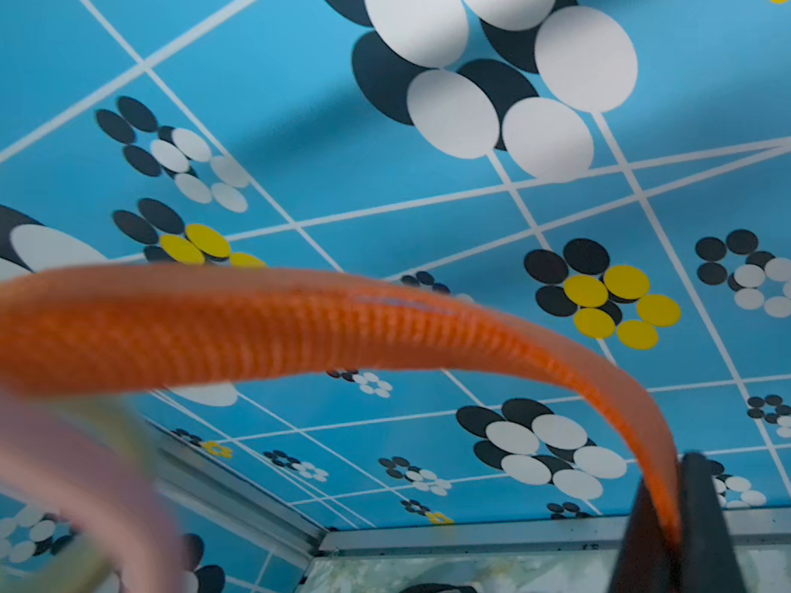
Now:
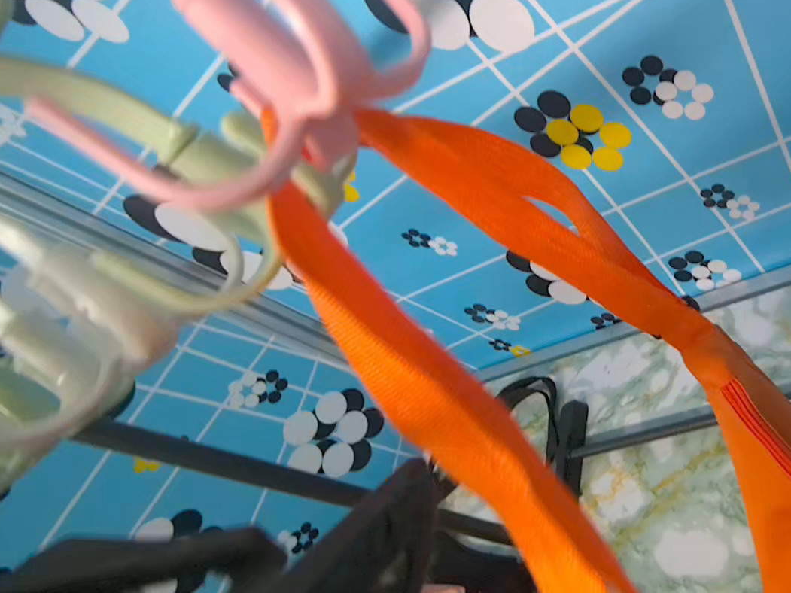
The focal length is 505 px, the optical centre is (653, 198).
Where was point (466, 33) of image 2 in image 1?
[491, 143]
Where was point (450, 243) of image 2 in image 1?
[383, 383]
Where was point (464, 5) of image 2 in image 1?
[500, 107]
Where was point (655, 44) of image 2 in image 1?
[758, 218]
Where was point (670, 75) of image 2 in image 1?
[762, 259]
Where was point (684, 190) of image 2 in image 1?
[727, 392]
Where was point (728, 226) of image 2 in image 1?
[771, 443]
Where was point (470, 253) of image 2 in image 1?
[408, 400]
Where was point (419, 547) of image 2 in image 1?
on the gripper
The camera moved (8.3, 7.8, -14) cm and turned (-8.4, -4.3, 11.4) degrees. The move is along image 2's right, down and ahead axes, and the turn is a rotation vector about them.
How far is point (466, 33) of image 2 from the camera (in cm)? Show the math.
Match in image 1: (491, 143)
Lens distortion: small, but non-square pixels can throw off triangulation
Depth ~ 44.7 cm
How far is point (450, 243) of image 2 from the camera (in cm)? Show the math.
Match in image 1: (383, 383)
Lens distortion: small, but non-square pixels can throw off triangulation
Depth ~ 66.2 cm
